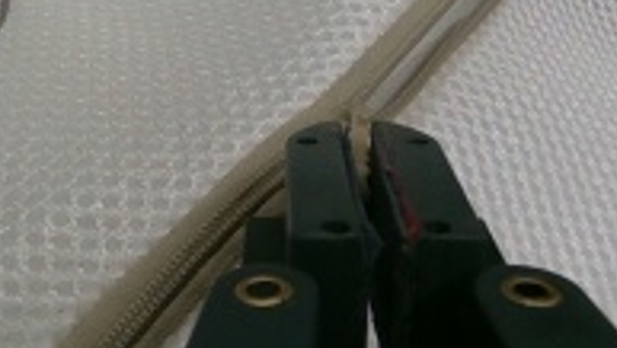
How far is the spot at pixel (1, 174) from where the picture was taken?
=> about 5.4 inches
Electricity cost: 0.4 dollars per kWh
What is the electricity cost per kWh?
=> The electricity cost is 0.4 dollars per kWh.
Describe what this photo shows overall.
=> A black two-fingered gripper reaches in from the bottom of the photo, in front of a white mesh-like fabric. A tan strip with a zipper runs diagonally across the fabric, and the gripper's fingertips are positioned at it.
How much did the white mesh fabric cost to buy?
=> Can't tell from the photo.
